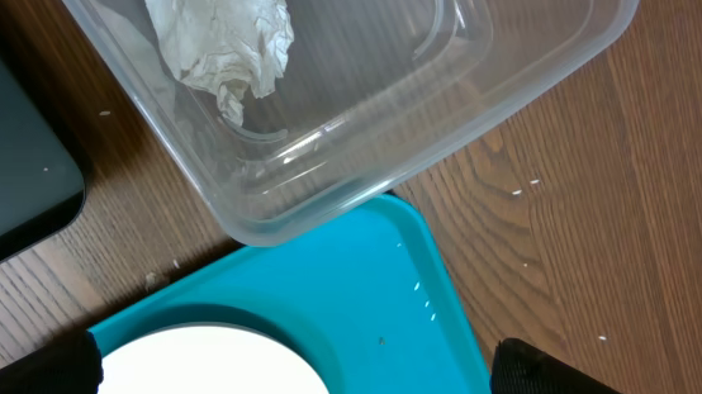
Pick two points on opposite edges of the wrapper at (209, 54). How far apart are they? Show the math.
Real span ≈ 6.0 cm
Edges: (161, 54), (287, 54)
Span in pixels = 287 − 161 = 126 px
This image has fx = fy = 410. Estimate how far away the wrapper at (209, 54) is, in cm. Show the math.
Depth = focal length × real span / span in pixels = 410 × 6.0 / 126 = 19.5 cm
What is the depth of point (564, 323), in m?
0.332
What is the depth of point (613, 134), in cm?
29.4
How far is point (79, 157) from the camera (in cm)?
23.9
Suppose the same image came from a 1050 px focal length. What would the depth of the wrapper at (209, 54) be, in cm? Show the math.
Depth = focal length × real span / span in pixels = 1050 × 6.0 / 126 = 50.0 cm
